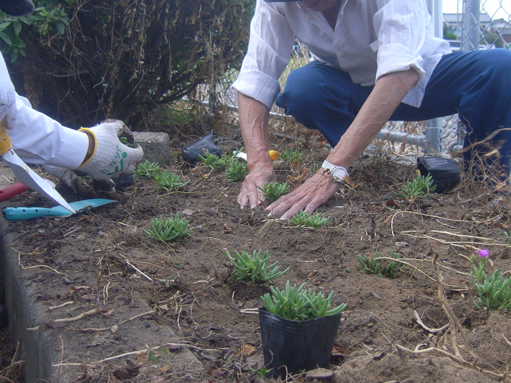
### Which is more close to camera, the blue trousers at (442, 97) or the teal handled garden tool at (50, 210)?
The teal handled garden tool is closer.

